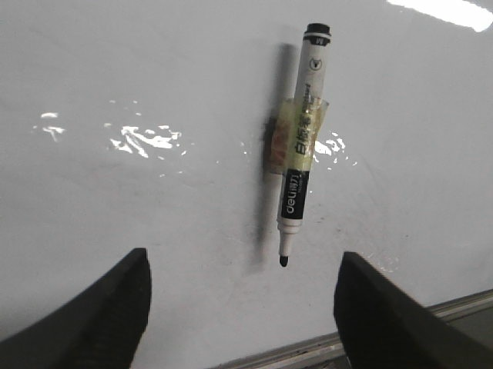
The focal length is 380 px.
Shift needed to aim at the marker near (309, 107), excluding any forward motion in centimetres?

3.7 centimetres right, 3.0 centimetres up

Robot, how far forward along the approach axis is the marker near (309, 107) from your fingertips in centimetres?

Approx. 11.3 centimetres

